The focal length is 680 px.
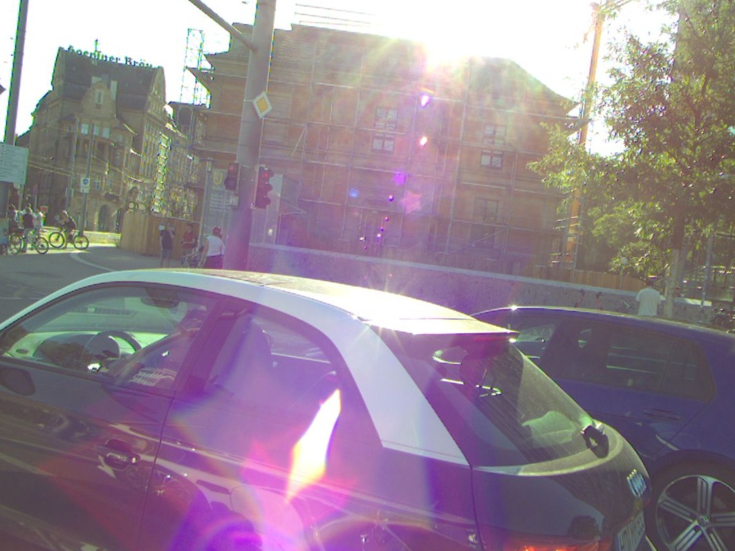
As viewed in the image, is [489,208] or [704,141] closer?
[704,141]

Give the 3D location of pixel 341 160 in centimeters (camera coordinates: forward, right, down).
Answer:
(3737, -139, -605)

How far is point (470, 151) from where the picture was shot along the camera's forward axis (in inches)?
1498

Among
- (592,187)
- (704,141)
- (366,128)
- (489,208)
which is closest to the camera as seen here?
(704,141)

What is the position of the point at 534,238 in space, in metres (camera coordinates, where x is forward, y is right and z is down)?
(38.14, 9.33, -2.01)

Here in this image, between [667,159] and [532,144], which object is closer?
[667,159]

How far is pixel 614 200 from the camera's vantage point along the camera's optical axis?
33.8 ft

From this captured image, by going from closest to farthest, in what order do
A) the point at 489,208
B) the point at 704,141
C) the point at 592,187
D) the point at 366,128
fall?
1. the point at 704,141
2. the point at 592,187
3. the point at 366,128
4. the point at 489,208

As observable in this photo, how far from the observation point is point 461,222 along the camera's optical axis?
37.3 m

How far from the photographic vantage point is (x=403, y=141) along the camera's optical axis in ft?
122

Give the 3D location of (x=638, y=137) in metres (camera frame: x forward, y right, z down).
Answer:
(9.22, 3.67, -1.80)

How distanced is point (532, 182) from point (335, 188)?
1098 cm

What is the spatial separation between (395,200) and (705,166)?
1123 inches

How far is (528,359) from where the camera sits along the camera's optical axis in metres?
2.82

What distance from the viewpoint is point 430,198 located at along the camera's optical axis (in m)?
37.3

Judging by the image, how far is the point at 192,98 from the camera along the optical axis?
36270 millimetres

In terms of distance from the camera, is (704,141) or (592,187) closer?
(704,141)

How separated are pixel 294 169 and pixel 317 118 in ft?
9.96

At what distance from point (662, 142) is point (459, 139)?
2963 centimetres

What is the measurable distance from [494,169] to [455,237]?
4.29 metres

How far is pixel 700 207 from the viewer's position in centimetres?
902

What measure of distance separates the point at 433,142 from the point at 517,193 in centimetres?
556

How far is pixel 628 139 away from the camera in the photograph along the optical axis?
9441 millimetres
